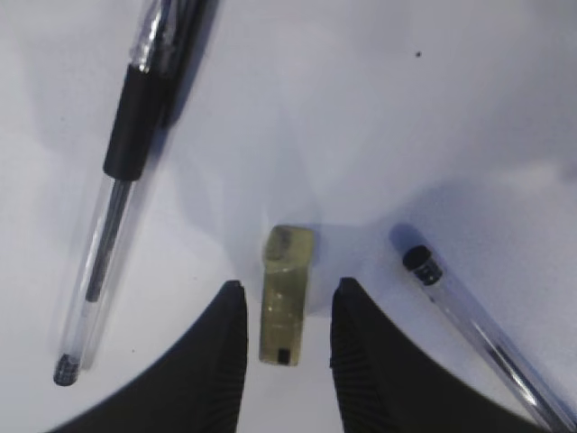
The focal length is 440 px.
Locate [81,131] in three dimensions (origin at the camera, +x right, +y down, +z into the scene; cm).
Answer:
(-5.8, -1.9, 12.4)

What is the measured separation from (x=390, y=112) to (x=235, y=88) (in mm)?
40

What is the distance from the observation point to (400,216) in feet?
0.41

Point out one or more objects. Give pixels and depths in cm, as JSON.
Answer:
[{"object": "small cream eraser", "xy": [287, 298], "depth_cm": 11.5}]

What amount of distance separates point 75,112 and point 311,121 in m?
0.07

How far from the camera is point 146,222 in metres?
0.13

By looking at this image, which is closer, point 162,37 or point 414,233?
point 162,37

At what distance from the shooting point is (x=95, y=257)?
137mm

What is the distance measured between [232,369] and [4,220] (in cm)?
9.3

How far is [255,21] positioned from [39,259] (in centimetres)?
10.1

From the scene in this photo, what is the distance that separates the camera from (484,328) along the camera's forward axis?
0.13 m

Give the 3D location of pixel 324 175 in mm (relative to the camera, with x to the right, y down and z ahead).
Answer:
(9, -7, 122)

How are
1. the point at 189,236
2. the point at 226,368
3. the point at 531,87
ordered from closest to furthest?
the point at 226,368
the point at 531,87
the point at 189,236

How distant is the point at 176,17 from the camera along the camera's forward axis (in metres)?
0.10

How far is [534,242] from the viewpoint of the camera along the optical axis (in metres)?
0.12

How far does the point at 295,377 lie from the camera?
15.1 cm

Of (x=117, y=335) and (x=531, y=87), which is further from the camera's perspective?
(x=117, y=335)

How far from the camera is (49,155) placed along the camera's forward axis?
0.13 m
